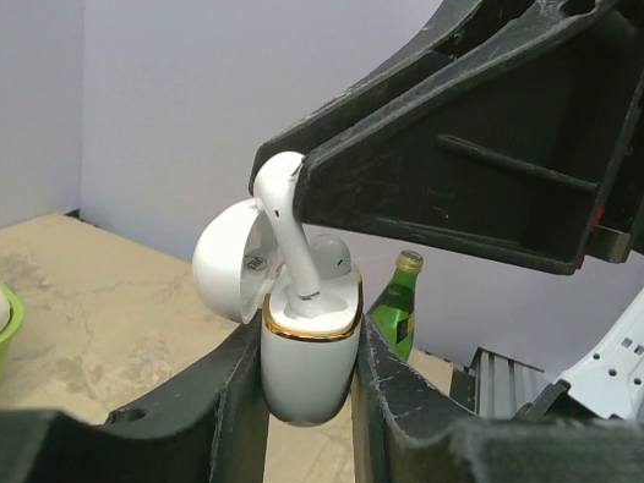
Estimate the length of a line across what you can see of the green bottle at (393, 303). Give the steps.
Actual span: about 4.2 cm
Opposite edges: (376, 301), (414, 306)
Span in pixels = sqrt((414 - 376)^2 + (306 - 301)^2) = 38 px
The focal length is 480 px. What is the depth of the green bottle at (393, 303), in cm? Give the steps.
Depth = focal length * actual span / span in pixels = 480 * 4.2 / 38 = 53.1 cm
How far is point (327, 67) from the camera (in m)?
0.648
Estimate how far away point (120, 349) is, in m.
0.545
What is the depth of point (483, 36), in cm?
13.7
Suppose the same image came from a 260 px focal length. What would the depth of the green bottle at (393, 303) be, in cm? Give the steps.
Depth = focal length * actual span / span in pixels = 260 * 4.2 / 38 = 28.7 cm
